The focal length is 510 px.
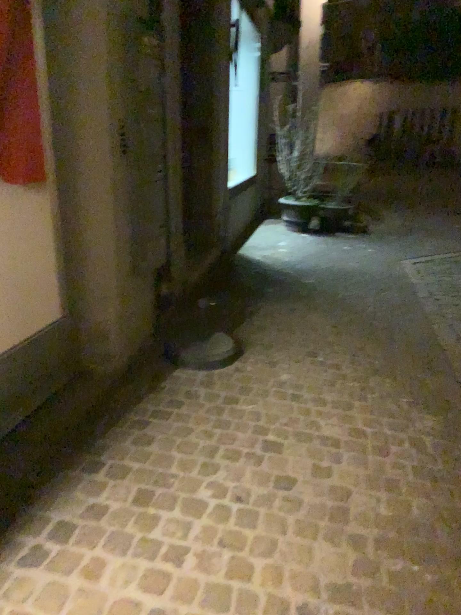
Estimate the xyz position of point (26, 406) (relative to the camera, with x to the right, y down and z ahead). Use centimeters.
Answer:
(-91, 47, 228)

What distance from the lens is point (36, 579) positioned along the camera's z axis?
1522 mm

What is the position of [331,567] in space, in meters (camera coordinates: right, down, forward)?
(0.33, 0.85, 1.63)

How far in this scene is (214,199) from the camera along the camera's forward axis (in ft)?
16.2

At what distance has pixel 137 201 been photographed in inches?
107

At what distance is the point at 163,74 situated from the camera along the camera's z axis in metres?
2.60

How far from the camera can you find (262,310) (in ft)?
12.5

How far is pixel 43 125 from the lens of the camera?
8.00 ft

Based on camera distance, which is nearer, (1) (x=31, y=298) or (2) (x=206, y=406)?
(2) (x=206, y=406)

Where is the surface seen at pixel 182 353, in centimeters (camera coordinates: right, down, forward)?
(-27, 30, 293)

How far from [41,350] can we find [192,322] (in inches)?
49.6

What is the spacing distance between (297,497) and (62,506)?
861mm

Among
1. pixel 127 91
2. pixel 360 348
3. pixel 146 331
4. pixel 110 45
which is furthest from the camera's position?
pixel 360 348

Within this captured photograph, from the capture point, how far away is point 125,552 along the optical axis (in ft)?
5.34

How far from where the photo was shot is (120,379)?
8.85 feet

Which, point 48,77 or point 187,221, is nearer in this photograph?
point 48,77

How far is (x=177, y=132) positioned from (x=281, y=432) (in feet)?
5.45

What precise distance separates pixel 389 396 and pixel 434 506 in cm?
85

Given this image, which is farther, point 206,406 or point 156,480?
point 206,406

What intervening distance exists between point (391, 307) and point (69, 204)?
266 cm

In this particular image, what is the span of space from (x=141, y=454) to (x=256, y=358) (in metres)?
1.10

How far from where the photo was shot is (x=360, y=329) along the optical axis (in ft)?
11.8

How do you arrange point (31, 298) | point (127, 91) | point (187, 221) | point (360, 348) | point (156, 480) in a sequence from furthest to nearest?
point (187, 221), point (360, 348), point (31, 298), point (127, 91), point (156, 480)
